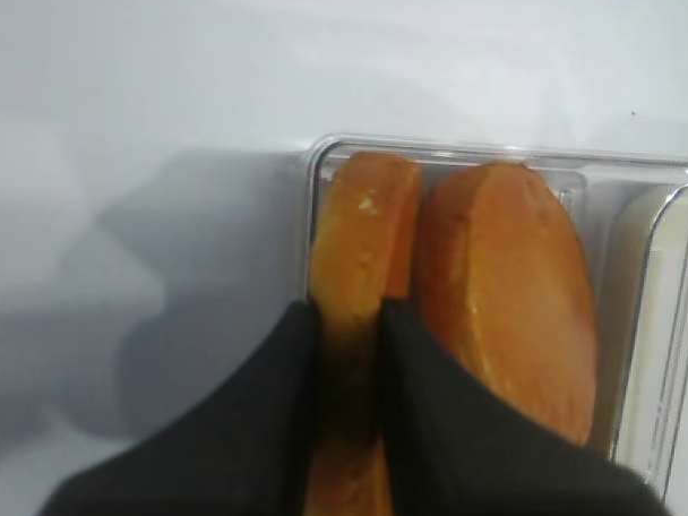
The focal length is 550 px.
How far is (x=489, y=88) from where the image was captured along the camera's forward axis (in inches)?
7.86

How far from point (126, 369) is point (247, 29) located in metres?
0.117

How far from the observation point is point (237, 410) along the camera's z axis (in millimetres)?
76

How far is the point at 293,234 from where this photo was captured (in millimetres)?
191

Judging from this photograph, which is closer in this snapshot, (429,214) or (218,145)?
(429,214)

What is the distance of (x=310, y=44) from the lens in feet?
0.587

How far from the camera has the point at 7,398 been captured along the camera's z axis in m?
0.177

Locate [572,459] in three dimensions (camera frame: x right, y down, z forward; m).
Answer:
(0.025, 0.022, 0.061)

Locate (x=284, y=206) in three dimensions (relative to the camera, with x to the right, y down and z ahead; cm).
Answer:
(-2.0, -1.8, 18.8)

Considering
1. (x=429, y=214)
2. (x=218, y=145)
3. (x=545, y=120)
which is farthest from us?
(x=545, y=120)

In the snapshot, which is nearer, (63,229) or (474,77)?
(63,229)

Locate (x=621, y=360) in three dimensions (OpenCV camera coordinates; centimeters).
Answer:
(12.0, 4.4, 24.3)

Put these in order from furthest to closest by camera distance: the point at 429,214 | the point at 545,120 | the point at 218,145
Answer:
the point at 545,120 → the point at 218,145 → the point at 429,214

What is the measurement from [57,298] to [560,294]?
159mm

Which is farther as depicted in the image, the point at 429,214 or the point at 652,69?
the point at 652,69

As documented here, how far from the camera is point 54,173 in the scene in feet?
0.547

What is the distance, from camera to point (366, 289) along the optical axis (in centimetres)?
11.1

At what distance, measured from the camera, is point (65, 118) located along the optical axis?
0.538 ft

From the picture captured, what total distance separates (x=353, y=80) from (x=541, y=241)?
81mm

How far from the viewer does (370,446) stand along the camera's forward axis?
0.116m

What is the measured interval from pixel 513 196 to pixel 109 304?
0.430 feet

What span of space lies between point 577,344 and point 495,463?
0.137 m

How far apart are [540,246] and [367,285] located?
0.087 meters
